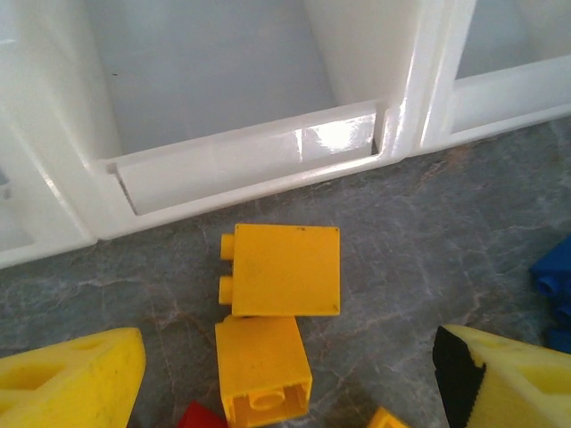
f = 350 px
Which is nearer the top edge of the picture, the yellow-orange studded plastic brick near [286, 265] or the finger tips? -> The yellow-orange studded plastic brick near [286, 265].
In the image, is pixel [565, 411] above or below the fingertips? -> Below.
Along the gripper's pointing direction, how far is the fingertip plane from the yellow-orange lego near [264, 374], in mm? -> 18mm.
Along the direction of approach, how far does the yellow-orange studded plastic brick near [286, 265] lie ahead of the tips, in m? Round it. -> 0.04m.
